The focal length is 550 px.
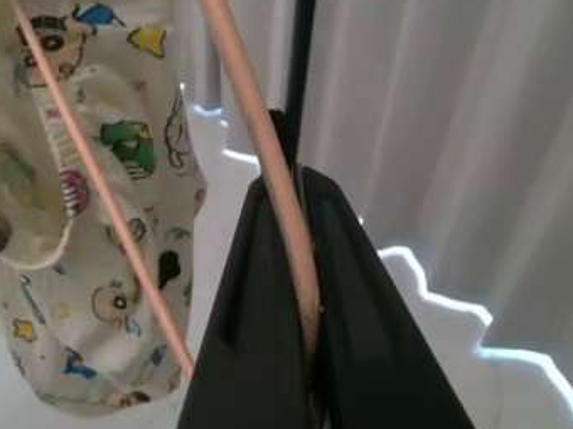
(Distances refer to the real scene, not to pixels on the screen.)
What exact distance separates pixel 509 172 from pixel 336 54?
1.596 ft

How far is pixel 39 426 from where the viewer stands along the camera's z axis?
1108 millimetres

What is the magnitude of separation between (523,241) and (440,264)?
0.252m

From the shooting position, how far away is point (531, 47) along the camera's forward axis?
989 mm

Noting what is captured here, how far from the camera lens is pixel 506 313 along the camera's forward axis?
1343 millimetres

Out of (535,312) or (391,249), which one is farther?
(391,249)

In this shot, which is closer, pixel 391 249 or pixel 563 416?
pixel 563 416

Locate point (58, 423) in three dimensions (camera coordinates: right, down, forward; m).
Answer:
(-0.475, 0.435, 1.114)

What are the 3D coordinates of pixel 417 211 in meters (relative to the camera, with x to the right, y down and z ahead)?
(0.335, -0.010, 1.450)

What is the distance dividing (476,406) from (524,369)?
0.565 feet

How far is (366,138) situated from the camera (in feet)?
4.643

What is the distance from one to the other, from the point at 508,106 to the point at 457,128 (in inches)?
5.87

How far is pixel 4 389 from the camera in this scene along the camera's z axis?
1157mm

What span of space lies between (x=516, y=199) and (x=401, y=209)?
0.335 meters

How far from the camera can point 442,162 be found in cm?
130.2

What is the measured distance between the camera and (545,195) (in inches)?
44.02

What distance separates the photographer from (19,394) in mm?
1147

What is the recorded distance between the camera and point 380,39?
4.040 ft

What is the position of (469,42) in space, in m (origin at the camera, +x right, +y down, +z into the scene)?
(0.355, -0.337, 1.090)

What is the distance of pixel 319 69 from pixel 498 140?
48.2 cm
